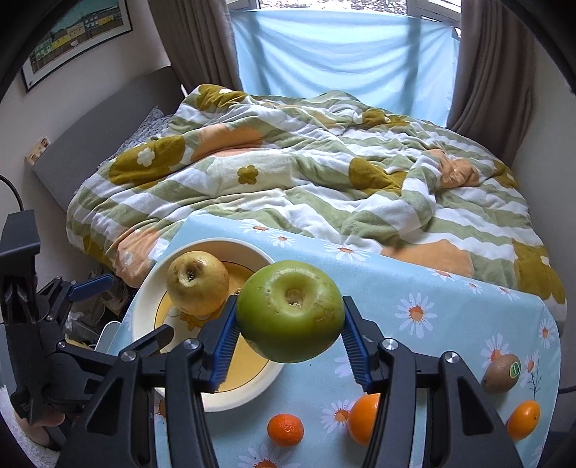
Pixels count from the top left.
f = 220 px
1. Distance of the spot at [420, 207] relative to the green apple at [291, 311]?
49.8 cm
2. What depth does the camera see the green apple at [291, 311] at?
8.5 cm
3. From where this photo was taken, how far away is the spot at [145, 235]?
59.8 cm
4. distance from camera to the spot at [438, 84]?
78.2 cm
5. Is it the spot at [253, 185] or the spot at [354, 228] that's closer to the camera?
the spot at [354, 228]
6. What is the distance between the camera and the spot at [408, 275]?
24.8 cm
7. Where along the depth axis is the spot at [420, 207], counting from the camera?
45.5 cm
